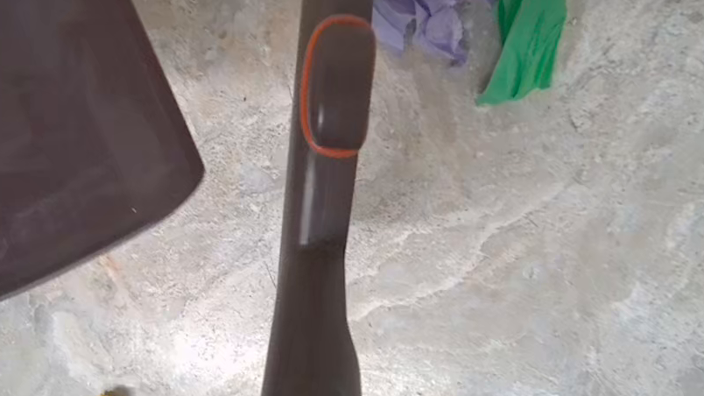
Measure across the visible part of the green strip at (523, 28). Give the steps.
Real span ≈ 2.9 cm
Edges: (496, 24), (561, 35)
Span in the image = √((561 − 496)² + (35 − 24)²) = 66 px
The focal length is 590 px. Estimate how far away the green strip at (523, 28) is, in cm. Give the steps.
Distance = focal length × real span / span in the image = 590 × 2.9 / 66 = 25.9 cm
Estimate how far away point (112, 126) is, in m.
0.182
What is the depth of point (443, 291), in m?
0.317
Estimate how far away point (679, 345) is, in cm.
28.9
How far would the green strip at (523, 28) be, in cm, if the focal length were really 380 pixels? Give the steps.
Distance = focal length × real span / span in the image = 380 × 2.9 / 66 = 16.7 cm
